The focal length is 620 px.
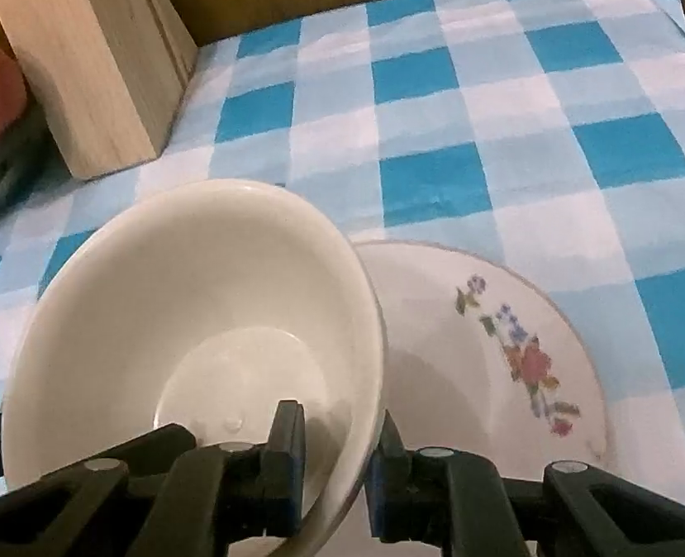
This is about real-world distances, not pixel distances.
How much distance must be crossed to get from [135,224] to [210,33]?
1.334 feet

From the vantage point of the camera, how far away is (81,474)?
0.271ft

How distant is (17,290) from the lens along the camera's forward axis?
0.37 m

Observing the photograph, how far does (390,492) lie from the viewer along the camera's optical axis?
96mm

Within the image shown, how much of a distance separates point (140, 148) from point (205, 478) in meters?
0.36

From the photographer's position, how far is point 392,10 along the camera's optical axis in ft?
1.51

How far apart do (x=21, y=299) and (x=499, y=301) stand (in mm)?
294

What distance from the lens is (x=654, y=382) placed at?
0.22 m

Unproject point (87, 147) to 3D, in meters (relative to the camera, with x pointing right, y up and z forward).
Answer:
(-0.179, 0.092, 0.401)

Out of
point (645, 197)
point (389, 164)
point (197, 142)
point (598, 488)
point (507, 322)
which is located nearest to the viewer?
point (598, 488)

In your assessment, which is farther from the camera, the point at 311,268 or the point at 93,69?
the point at 93,69

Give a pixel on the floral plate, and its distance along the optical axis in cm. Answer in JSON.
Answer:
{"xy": [494, 340], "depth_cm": 23.0}

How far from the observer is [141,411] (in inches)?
6.90

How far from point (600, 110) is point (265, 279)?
25.1 cm

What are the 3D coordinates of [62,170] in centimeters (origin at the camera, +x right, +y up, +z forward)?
(-22.1, 8.5, 44.7)

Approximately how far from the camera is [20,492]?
0.07 m

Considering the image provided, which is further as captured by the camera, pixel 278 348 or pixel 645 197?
pixel 645 197

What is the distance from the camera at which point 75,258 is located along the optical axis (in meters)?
0.16
